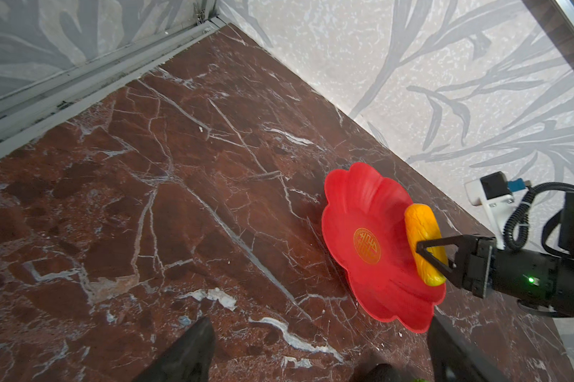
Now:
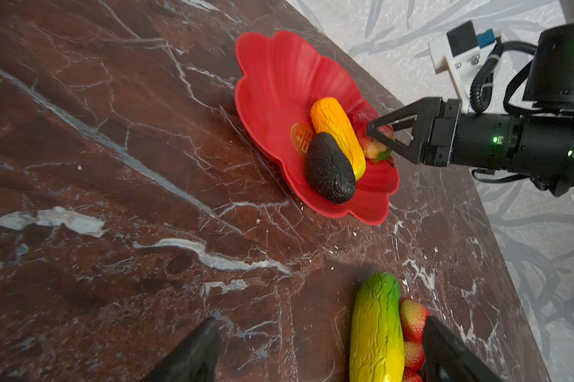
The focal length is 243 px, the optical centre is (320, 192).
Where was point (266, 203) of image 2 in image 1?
[330, 297]
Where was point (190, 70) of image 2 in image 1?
[292, 191]
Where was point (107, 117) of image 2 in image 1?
[245, 228]
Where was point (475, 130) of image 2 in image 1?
[511, 268]
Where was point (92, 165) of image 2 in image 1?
[234, 261]
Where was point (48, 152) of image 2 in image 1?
[216, 252]
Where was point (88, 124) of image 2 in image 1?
[236, 233]
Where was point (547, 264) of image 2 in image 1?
out of view
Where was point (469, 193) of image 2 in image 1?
hidden
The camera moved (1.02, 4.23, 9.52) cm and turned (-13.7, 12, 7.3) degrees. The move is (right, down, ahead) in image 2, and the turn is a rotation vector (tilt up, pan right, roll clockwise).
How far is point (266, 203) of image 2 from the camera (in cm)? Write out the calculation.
In image 1: (330, 297)
Lens distortion: small, but non-square pixels can throw off triangulation
Estimated depth ≈ 25.1 cm
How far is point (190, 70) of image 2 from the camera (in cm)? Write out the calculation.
In image 1: (292, 191)
Lens distortion: small, but non-square pixels can throw off triangulation
Estimated depth ≈ 25.6 cm
